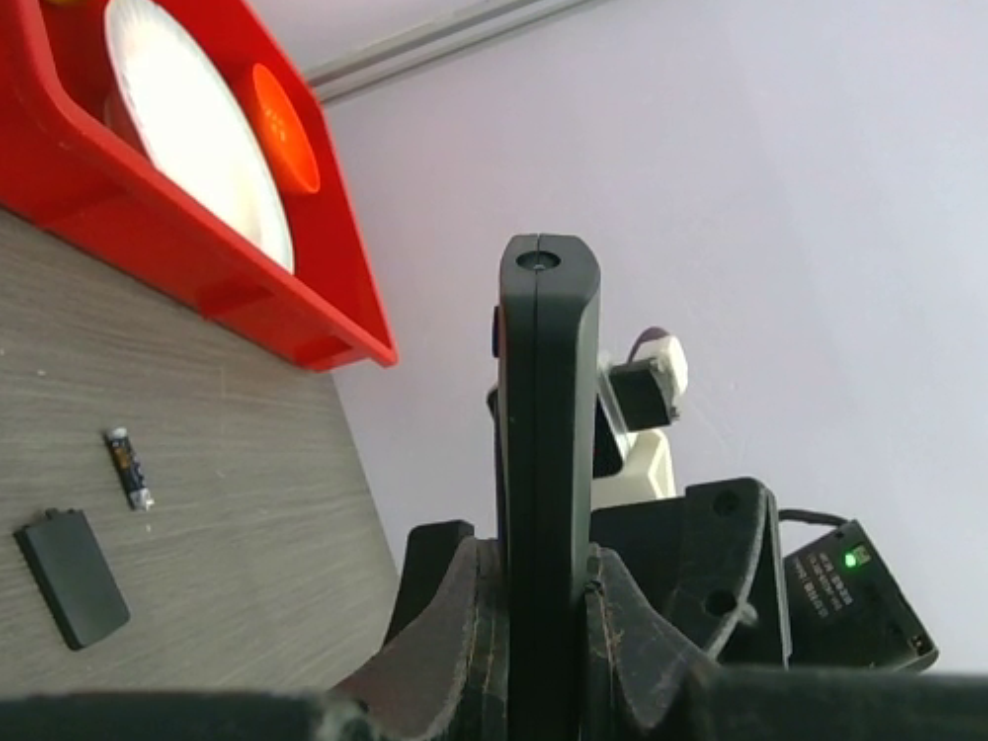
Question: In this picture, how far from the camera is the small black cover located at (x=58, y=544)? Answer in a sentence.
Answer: The small black cover located at (x=58, y=544) is at a depth of 12.9 in.

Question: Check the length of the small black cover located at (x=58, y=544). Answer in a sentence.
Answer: The length of the small black cover located at (x=58, y=544) is about 2.2 in.

